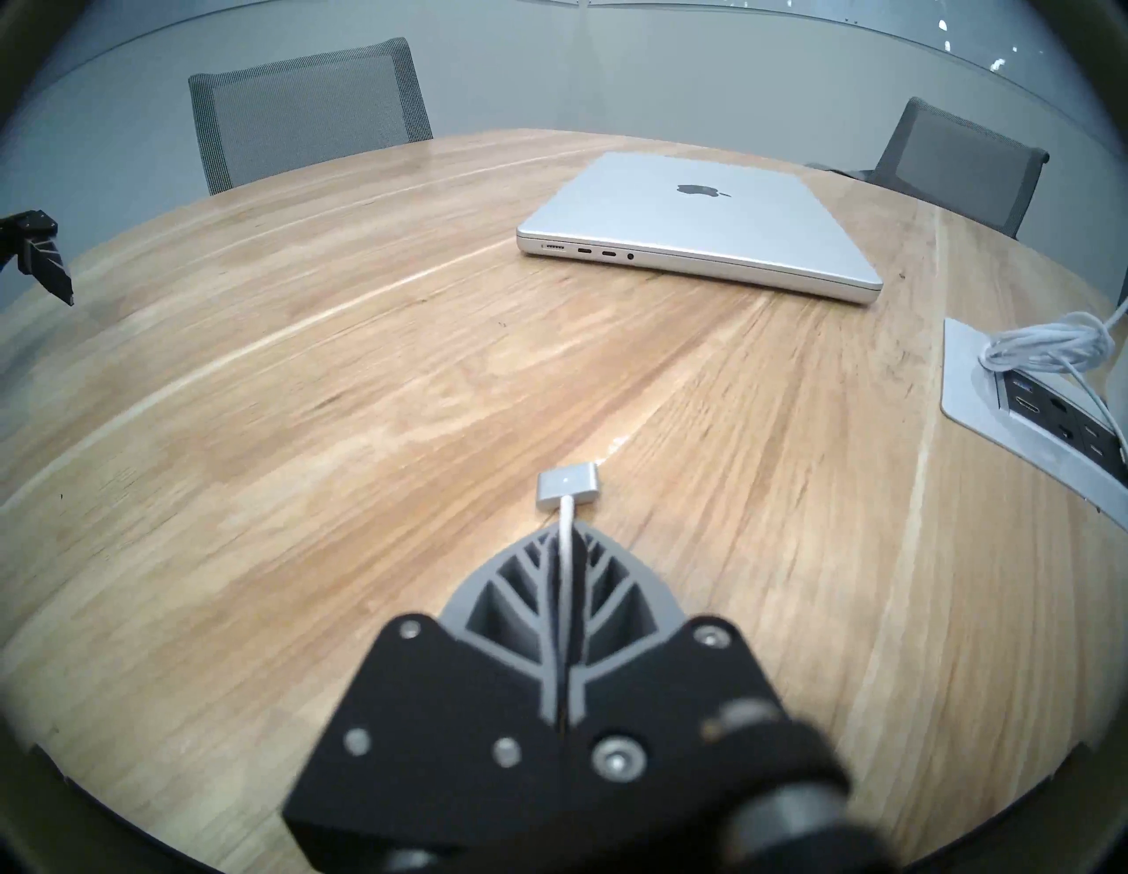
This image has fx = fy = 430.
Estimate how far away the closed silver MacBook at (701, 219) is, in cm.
30.6
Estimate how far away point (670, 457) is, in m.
0.142
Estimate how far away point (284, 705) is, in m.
0.085
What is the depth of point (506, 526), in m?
0.122
